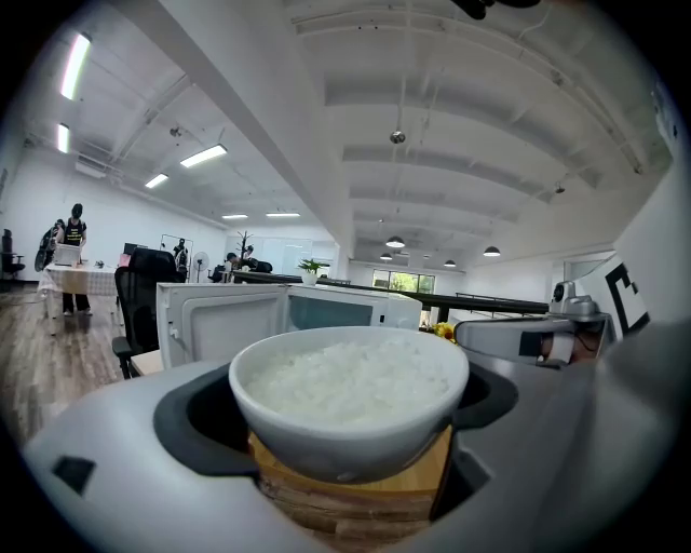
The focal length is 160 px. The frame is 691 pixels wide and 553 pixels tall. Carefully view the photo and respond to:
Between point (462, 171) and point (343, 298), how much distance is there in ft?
12.93

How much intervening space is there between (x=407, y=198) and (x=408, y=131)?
6.996ft

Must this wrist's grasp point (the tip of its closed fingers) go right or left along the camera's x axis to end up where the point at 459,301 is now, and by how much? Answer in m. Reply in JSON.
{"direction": "right", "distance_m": 0.685}

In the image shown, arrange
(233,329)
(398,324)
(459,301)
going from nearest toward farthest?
(233,329) → (398,324) → (459,301)

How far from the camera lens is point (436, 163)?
2681mm

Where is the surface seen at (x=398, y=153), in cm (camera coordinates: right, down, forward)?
(106.8, -248.3, 274.6)

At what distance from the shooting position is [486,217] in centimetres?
393.0

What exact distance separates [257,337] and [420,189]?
4640mm

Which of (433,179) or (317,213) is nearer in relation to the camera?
(317,213)

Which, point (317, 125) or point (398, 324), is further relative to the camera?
point (317, 125)

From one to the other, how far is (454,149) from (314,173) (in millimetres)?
2650

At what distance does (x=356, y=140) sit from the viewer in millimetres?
2614

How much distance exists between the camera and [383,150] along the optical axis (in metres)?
2.78

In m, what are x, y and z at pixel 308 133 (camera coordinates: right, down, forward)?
(-0.472, -1.800, 1.626)

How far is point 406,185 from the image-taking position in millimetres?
3671

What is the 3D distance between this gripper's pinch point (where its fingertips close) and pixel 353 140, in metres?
3.68

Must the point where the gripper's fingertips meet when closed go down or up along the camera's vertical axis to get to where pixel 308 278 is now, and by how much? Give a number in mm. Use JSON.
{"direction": "up", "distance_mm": 48}

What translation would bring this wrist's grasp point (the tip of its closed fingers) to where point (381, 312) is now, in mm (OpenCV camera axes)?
(102, 57, 376)

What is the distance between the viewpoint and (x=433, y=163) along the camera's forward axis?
2.69 m

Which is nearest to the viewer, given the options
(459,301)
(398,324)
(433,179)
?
(398,324)

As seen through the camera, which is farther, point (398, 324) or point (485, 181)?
point (485, 181)

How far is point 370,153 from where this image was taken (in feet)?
9.59

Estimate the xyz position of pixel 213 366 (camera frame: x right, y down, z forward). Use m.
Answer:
(-0.271, 0.184, 0.253)

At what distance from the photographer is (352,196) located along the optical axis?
4.35 metres

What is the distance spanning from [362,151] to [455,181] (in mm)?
2281

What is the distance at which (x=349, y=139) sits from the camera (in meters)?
2.59

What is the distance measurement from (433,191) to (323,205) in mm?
3011
